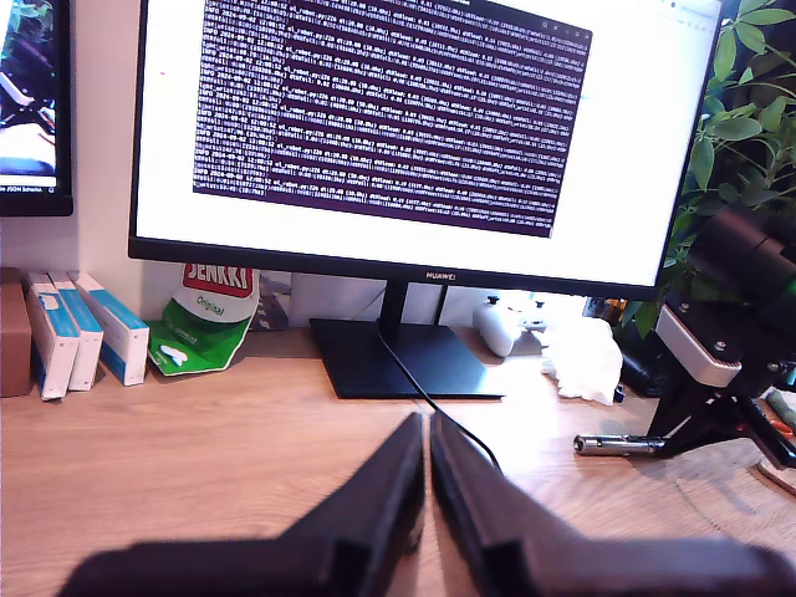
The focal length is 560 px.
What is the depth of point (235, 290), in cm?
57.1
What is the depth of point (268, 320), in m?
0.653
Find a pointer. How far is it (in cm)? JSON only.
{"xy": [618, 443], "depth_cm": 52.2}
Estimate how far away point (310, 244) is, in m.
0.508
